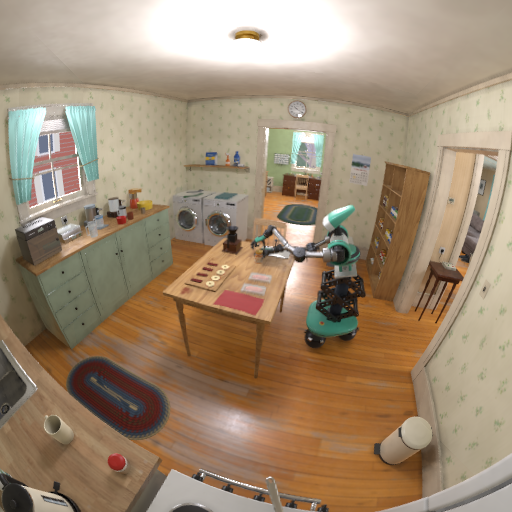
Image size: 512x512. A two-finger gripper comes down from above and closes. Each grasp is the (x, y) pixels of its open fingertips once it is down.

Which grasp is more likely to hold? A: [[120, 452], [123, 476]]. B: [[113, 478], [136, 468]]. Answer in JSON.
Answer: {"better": "A", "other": "slips"}

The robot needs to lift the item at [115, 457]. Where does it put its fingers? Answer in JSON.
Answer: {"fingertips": [[113, 473], [125, 455]]}

